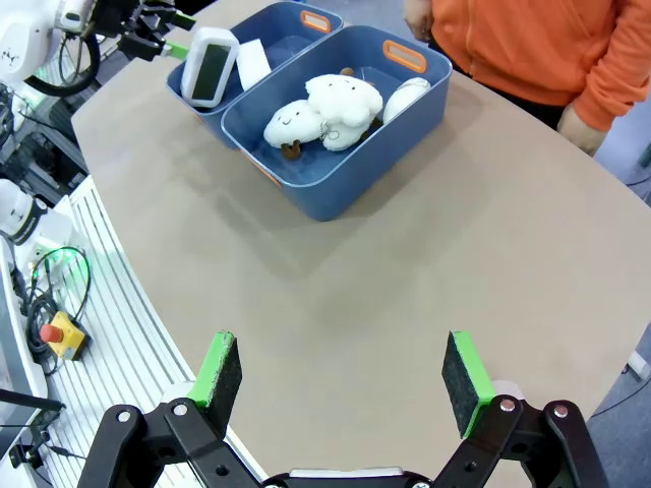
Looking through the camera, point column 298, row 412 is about 387 millimeters away.
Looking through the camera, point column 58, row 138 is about 1514 millimeters away.
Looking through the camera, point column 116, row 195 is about 597 millimeters away.
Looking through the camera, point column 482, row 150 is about 468 millimeters away.
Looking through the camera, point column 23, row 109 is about 1272 millimeters away.
